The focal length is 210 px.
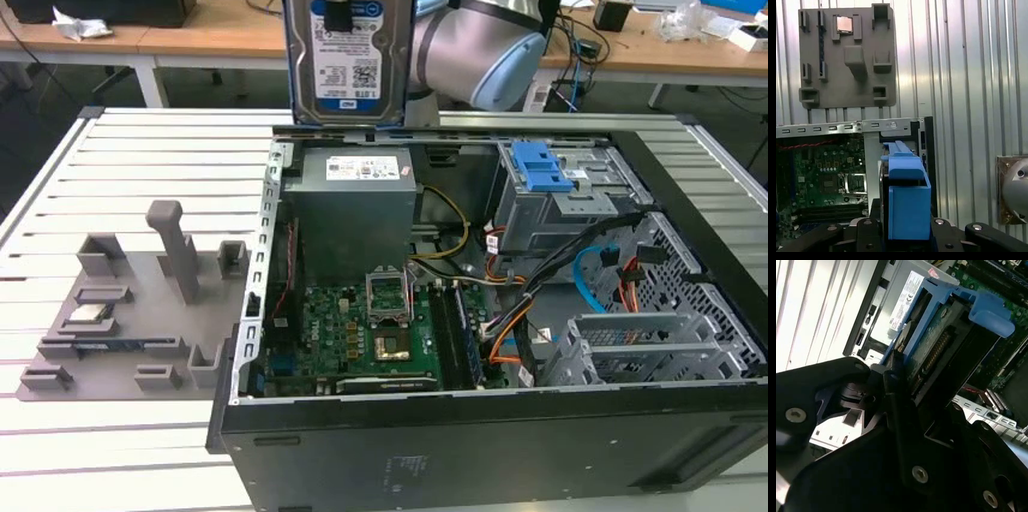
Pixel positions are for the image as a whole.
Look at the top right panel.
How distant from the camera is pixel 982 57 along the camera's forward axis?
493mm

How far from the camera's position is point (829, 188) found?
1.437 ft

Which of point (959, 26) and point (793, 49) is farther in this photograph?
point (959, 26)

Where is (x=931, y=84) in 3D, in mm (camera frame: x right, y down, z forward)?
(67, -95, 484)

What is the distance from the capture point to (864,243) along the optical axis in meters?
0.088

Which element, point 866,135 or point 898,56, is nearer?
point 866,135

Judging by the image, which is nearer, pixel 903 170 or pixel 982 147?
pixel 903 170

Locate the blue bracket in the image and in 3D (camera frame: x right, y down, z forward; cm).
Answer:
(906, 199), at (0.2, 3.7, 10.5)

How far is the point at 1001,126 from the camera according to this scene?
49.9 centimetres

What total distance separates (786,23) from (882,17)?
0.702ft

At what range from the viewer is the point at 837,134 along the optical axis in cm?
30.7

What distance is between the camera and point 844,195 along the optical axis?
0.438 m

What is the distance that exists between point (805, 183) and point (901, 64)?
0.335 meters

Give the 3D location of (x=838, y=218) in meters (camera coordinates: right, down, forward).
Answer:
(-0.134, 0.196, 0.428)

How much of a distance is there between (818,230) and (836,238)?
0.010 m

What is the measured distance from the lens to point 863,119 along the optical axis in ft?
1.529

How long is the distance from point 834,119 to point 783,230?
0.872ft

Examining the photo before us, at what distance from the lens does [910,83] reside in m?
0.475
